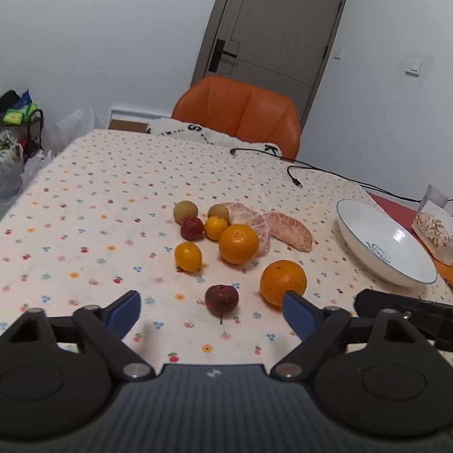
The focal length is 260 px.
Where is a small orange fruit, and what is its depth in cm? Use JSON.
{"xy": [214, 225], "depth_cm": 26.7}
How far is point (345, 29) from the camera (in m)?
1.212
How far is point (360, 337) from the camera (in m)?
0.086
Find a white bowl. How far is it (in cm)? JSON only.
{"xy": [377, 239], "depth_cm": 38.3}
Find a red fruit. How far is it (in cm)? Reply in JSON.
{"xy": [191, 227], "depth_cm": 25.8}
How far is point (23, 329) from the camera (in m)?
0.071
